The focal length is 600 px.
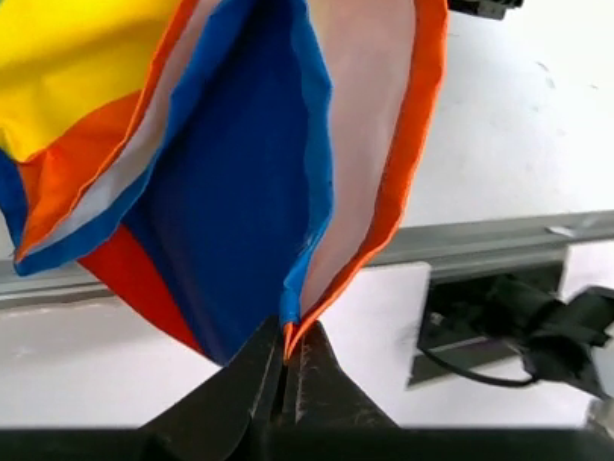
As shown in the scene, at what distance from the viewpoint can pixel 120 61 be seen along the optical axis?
30.2 cm

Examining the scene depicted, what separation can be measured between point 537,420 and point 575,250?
0.224m

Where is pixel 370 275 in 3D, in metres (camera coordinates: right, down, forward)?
(0.054, 0.038, 0.497)

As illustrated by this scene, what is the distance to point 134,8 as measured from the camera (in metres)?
0.286

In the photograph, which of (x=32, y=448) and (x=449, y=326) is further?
(x=449, y=326)

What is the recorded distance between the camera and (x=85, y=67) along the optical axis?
299 millimetres

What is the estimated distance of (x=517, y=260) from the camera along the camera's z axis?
598 millimetres

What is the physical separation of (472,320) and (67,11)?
451 millimetres

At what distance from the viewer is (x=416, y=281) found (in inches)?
20.78

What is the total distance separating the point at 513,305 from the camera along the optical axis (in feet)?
1.810

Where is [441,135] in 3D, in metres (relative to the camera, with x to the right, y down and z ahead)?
(0.113, -0.078, 0.498)

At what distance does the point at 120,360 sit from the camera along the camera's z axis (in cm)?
39.7

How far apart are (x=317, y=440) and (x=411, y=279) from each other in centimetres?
50.0

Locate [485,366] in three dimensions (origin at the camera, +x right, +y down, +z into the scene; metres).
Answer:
(0.191, 0.145, 0.625)

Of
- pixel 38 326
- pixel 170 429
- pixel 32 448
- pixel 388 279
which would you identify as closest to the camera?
pixel 32 448

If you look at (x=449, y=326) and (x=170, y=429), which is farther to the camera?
(x=449, y=326)

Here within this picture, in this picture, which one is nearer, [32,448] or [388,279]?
[32,448]

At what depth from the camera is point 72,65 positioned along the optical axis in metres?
0.297

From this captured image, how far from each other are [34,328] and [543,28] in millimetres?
471

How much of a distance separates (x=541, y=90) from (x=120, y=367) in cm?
43.4

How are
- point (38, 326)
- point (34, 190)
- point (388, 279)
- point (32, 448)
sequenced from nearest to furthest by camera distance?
point (32, 448), point (34, 190), point (38, 326), point (388, 279)

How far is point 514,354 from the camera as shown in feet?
2.121

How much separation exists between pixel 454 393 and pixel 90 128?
460mm
